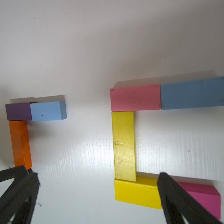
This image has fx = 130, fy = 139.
**Distance the end effector must still advance to come level with the pink block at (135, 97)?**
85 millimetres

**How much should the end effector move right or left, up or down, and forward or back to get to the grey-blue block at (193, 93)?**
106 millimetres right, 43 millimetres up and 68 millimetres forward

**gripper pushed 20 millimetres where it points... still short of the short yellow block at (136, 192)?**
Yes

**What's the approach-axis offset to the magenta block at (202, 195) from the fingertips?**
28 millimetres

